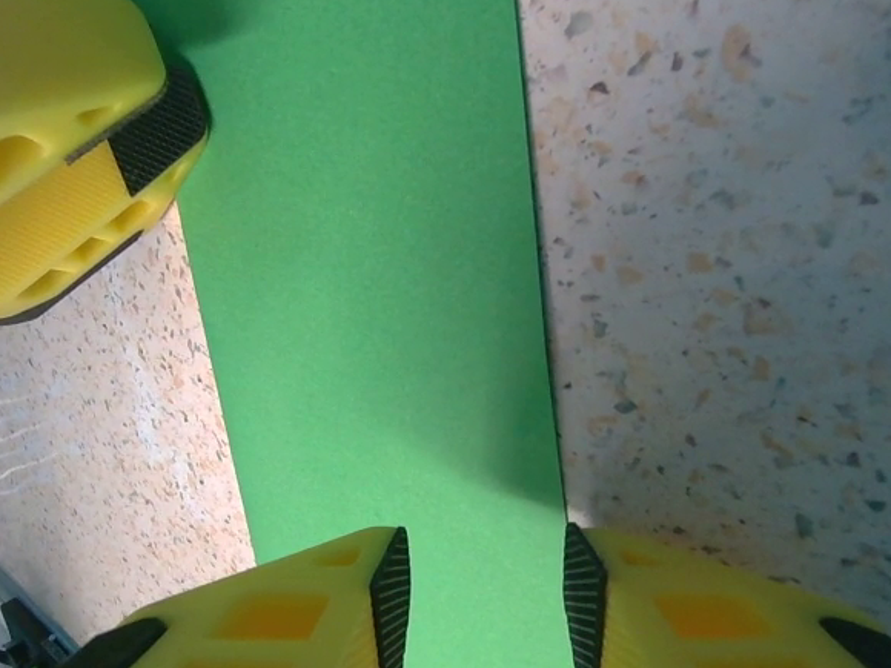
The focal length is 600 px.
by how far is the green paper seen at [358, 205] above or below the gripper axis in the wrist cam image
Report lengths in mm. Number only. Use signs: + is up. +45
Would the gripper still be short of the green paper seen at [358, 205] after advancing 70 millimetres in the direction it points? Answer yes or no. No
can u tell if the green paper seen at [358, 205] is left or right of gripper left
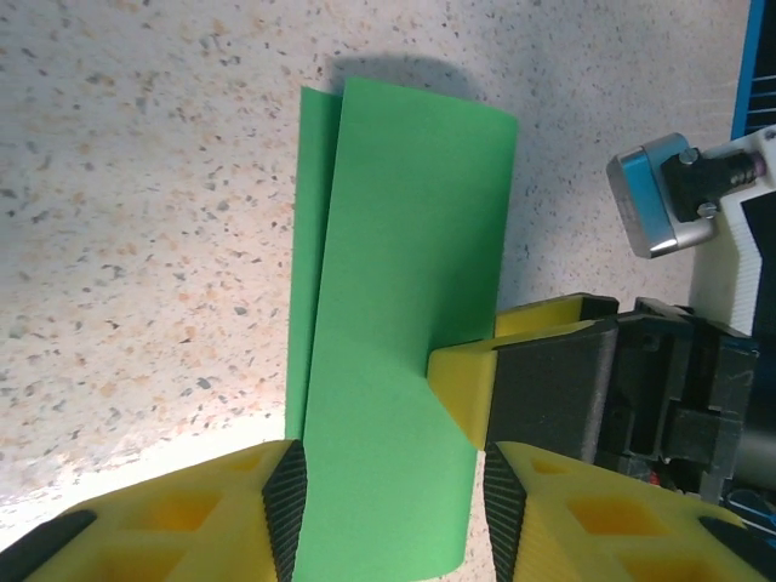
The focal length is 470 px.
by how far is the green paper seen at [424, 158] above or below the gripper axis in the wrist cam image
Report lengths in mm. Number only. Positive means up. +35
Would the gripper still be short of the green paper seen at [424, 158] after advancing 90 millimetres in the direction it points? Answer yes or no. Yes
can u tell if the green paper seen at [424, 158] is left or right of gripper right
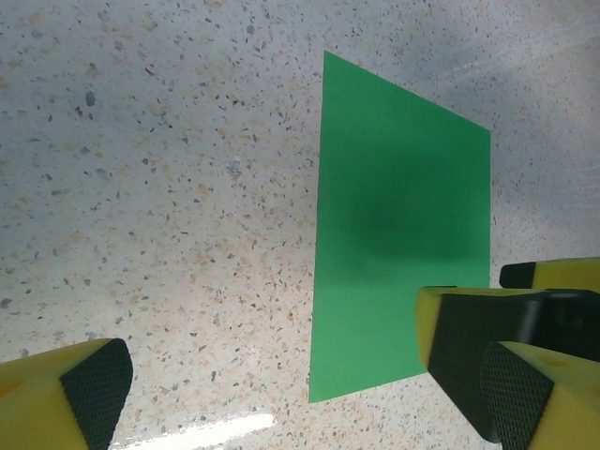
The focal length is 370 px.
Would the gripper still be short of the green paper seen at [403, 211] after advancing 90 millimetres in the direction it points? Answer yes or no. Yes
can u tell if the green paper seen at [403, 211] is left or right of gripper right
